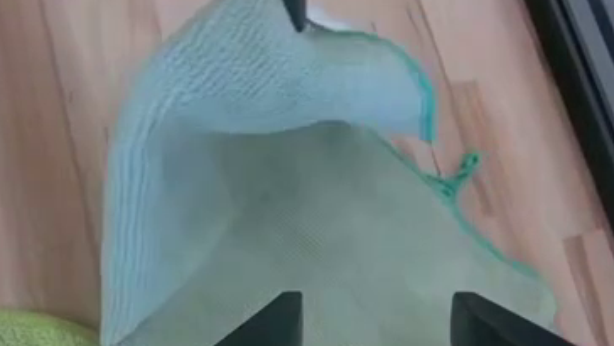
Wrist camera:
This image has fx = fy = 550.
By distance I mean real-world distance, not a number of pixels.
Input: How far off is point (603, 48) from point (161, 58)?
Output: 1.982 meters
Input: Of point (503, 22) and point (275, 221), which sits deeper in the scene?
Output: point (503, 22)
Input: Could you estimate how far point (527, 26) is from the camera?
Output: 0.403 meters
Input: Where along the depth axis is point (71, 302), counting from the camera?
Output: 0.239 meters
Input: Point (594, 225) — depth?
Output: 0.361 meters
